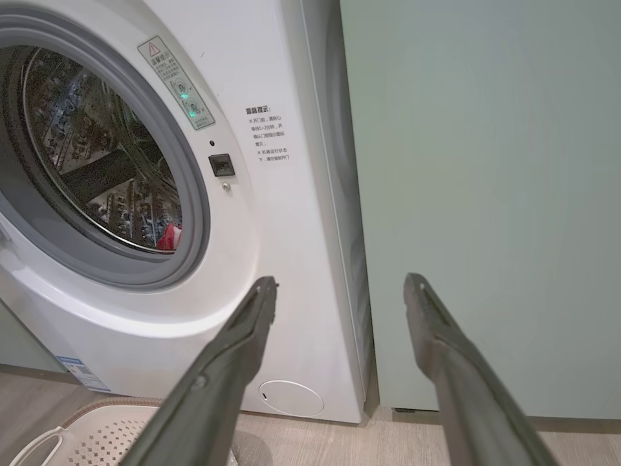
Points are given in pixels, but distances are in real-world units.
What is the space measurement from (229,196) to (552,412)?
0.520 m

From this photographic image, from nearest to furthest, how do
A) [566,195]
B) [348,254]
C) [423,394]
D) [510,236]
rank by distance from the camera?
1. [566,195]
2. [510,236]
3. [348,254]
4. [423,394]

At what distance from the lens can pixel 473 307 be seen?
33.7 centimetres

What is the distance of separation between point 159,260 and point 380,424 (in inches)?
17.93

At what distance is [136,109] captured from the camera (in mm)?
310

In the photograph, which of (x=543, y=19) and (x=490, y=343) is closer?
(x=543, y=19)

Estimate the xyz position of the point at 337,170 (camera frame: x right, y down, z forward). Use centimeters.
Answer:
(2.6, -5.9, 30.1)

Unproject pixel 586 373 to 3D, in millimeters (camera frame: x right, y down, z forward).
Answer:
(342, 174, 356)

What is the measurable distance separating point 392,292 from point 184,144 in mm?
267

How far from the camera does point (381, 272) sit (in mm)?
337

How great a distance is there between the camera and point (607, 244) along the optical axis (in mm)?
264

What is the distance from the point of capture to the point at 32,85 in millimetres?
434

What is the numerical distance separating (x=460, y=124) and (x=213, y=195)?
0.251 m

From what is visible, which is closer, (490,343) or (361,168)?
(361,168)

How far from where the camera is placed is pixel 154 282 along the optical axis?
0.461 m

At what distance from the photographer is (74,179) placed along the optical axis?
58.9 centimetres

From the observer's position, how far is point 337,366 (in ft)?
1.443

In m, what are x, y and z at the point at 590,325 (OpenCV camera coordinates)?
(0.307, 0.102, 0.316)

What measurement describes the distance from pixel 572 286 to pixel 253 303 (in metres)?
0.349

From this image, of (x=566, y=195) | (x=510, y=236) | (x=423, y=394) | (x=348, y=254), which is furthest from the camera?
(x=423, y=394)

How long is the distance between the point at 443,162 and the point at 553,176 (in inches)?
3.59

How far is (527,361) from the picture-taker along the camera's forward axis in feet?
1.198

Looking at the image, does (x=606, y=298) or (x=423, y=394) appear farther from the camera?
(x=423, y=394)
